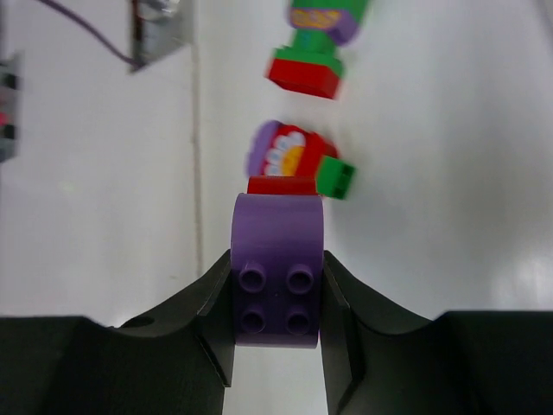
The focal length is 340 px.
0.05 metres: is the purple brick wider than that? Answer yes or no.
No

What's the distance between the purple brick @ column 276, row 246 and the purple lego @ column 276, row 269?
0.008 metres

Figure out the length of the purple brick.
0.054 metres

